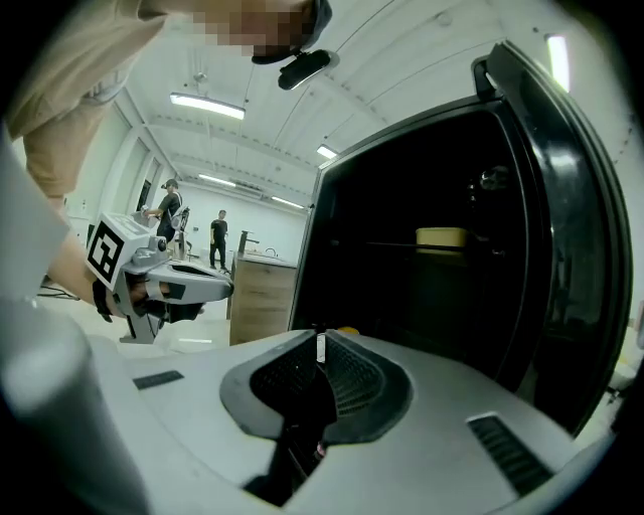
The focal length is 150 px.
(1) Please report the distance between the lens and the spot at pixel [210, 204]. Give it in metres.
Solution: 5.17 m
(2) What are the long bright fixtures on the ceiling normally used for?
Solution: Lighting the room
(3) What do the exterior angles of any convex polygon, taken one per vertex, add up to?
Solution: They always add up to 360 degrees.
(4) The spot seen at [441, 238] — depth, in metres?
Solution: 0.24 m
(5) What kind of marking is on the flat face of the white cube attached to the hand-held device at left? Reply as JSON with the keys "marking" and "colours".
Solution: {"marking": "square fiducial-style code", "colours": ["black", "white"]}
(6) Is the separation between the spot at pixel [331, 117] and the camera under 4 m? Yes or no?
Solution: yes
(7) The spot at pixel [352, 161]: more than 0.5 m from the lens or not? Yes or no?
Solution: no
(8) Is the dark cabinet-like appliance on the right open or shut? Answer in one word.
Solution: Open
